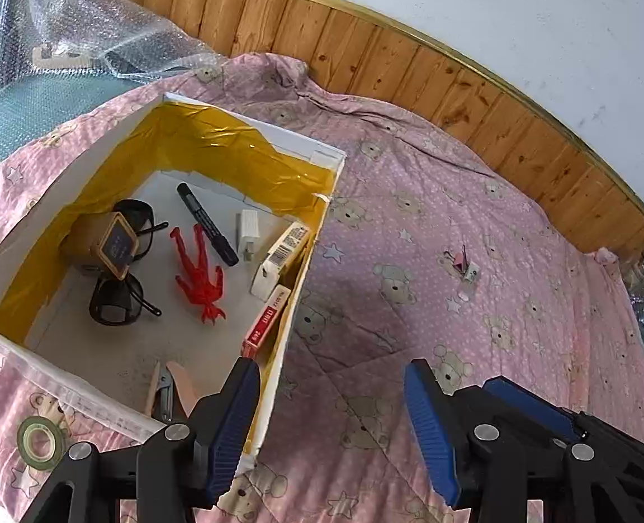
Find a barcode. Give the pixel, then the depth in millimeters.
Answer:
(282, 256), 324 millimeters

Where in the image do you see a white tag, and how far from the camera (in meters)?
(468,276), 0.479 meters

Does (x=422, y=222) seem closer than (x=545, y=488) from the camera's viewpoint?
No

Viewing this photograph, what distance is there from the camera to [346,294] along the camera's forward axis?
39.0cm

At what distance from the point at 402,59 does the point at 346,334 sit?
53.6cm

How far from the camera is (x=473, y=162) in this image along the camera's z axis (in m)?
0.66

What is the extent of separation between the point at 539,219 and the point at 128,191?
0.78 meters

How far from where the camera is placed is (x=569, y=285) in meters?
0.60

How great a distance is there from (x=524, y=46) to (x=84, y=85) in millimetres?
872

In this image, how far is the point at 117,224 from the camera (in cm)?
26.3

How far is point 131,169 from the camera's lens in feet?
1.08

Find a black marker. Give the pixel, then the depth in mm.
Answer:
[207, 223], 370 mm

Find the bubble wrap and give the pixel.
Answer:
[97,27]

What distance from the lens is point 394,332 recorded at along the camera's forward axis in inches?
14.93

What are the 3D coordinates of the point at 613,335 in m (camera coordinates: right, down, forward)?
(0.640, 0.155, 0.541)

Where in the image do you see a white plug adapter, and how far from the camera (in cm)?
(248, 231), 36.2 cm

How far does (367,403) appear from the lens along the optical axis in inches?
12.36

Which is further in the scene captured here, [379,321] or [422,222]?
[422,222]

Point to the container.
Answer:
[295, 283]

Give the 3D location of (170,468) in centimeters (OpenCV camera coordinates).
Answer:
(-3.4, 4.6, 6.1)

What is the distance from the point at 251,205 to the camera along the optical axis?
42.4 cm

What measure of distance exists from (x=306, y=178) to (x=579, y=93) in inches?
23.91

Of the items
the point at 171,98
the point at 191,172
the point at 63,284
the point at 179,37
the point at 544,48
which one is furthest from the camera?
the point at 179,37
